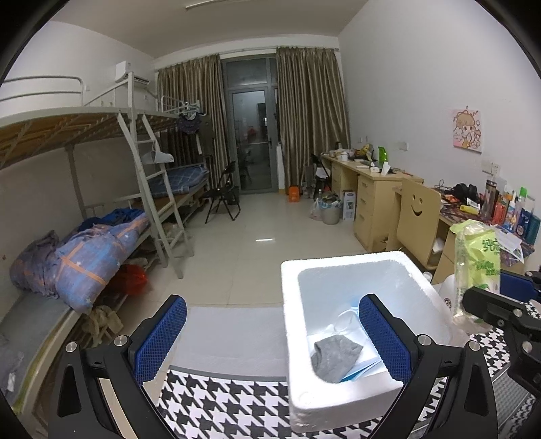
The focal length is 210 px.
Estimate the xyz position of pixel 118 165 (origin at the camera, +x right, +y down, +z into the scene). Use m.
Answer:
(-2.104, -0.959, 2.162)

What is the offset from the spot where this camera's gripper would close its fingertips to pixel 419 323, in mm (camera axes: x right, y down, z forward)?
(169, 65, 47)

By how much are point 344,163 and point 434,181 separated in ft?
3.470

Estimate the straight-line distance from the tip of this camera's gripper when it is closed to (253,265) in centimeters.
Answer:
173.4

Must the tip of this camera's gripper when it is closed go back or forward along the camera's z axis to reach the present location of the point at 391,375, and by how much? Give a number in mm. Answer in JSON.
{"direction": "back", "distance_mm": 67}

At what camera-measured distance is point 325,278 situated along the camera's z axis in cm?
24.8

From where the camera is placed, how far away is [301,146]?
130.57 inches

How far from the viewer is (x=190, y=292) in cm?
153.3

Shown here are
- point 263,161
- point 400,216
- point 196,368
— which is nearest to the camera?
point 196,368

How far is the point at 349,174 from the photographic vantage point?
2.324 m

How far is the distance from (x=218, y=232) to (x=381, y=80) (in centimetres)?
282.0

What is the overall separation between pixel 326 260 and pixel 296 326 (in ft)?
0.351

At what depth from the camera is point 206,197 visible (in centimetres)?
300.1

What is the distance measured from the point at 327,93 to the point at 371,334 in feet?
12.775

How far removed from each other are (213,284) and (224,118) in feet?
9.465

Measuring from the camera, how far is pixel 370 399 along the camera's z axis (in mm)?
103

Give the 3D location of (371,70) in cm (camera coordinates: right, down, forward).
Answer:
(131.7, -218.8, 186.9)

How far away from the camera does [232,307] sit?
1397 mm

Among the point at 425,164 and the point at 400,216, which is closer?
the point at 400,216

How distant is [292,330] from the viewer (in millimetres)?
165

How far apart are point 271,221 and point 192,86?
2808mm

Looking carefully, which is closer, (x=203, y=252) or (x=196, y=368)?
(x=196, y=368)

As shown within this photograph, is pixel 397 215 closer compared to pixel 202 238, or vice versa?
pixel 397 215

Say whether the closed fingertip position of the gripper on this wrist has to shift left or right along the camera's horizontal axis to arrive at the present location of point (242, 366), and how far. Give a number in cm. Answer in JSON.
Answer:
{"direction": "left", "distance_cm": 4.7}

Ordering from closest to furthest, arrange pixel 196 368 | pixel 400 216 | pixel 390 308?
1. pixel 390 308
2. pixel 196 368
3. pixel 400 216

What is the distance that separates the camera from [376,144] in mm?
2342

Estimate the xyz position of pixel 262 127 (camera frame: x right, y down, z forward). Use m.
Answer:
(-0.164, -1.921, 3.371)
